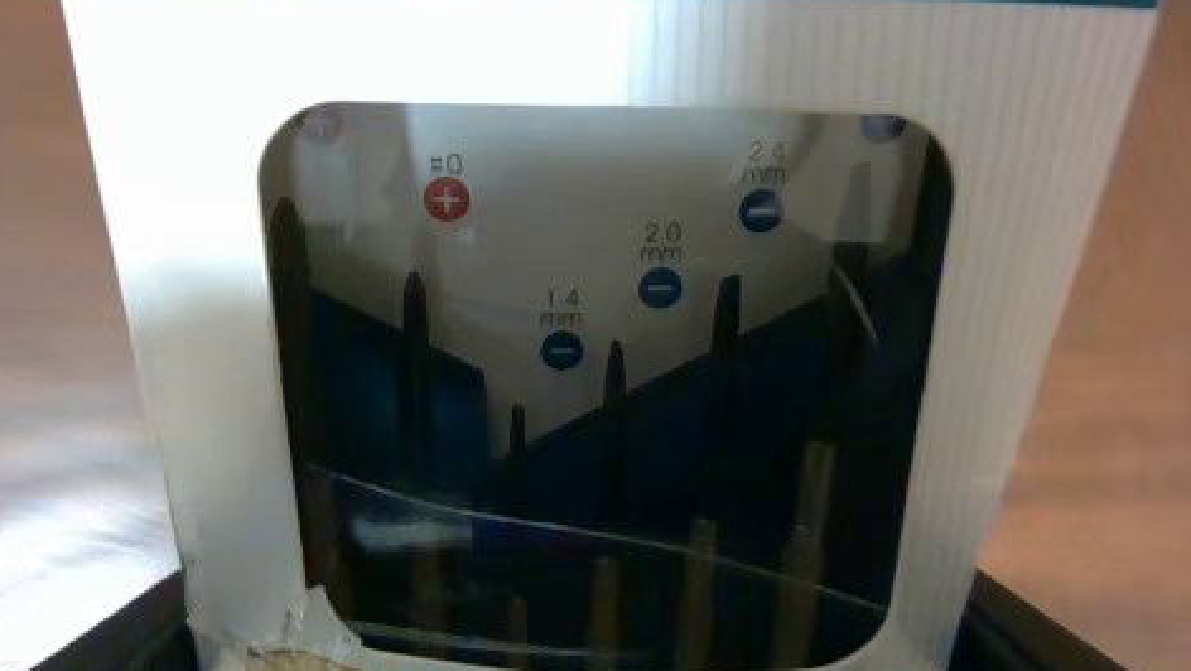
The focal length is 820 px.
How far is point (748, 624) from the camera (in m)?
0.076
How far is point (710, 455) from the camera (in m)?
0.077
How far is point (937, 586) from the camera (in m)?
0.073
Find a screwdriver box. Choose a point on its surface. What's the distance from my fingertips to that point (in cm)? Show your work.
Where the fingertips would meet: pixel (558, 605), depth ~ 9.5 cm
Screwdriver box: pixel (616, 41), depth ~ 5.7 cm
Ahead = object depth - fingertip depth = 5.7 - 9.5 = -3.8 cm
Right of the fingertips ~ 0.4 cm
Down from the fingertips ~ -5.3 cm
Total distance = sqrt(ahead**2 + right**2 + down**2) = sqrt((-3.8)**2 + 0.4**2 + (-5.3)**2) = 6.5 cm
